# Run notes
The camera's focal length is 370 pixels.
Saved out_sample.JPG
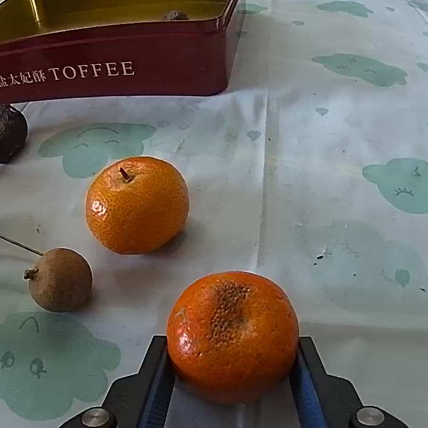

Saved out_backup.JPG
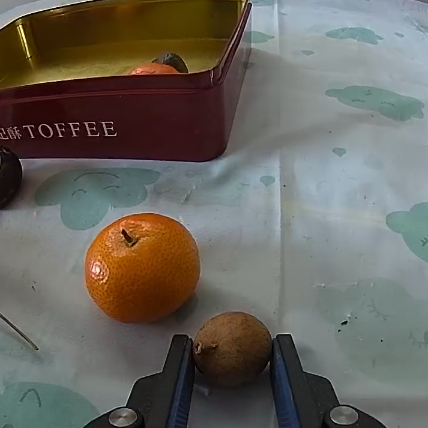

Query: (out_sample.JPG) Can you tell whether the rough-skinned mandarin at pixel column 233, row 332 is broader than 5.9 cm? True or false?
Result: False.
